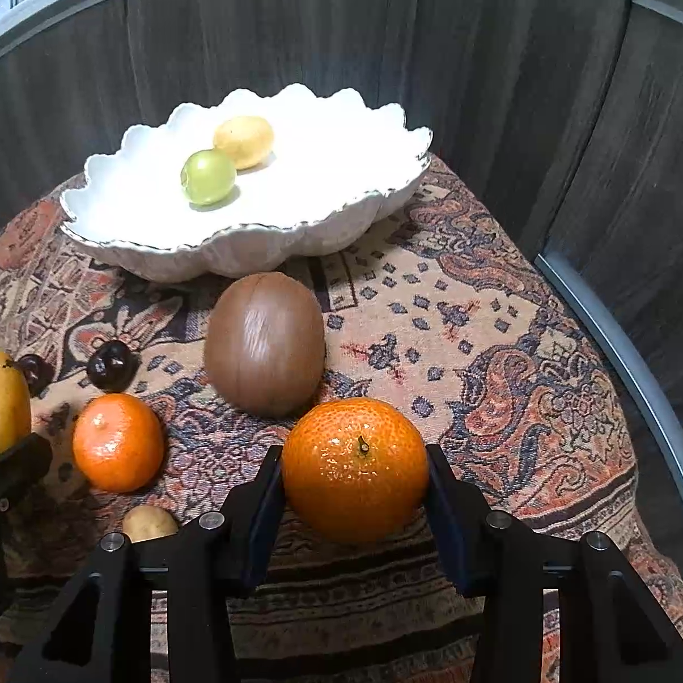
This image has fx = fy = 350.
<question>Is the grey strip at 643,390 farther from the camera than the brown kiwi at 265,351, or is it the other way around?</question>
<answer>Between the grey strip at 643,390 and the brown kiwi at 265,351, the greater distance from the camera belongs to the grey strip.</answer>
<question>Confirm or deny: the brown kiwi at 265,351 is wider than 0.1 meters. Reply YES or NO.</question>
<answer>NO.</answer>
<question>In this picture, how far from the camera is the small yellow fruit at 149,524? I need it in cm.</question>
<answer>The small yellow fruit at 149,524 lies at roughly 11.2 centimeters from the camera.</answer>
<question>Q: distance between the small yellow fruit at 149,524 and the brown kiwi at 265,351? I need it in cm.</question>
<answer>Straight-line distance, the small yellow fruit at 149,524 to the brown kiwi at 265,351: 8.8 centimeters.</answer>
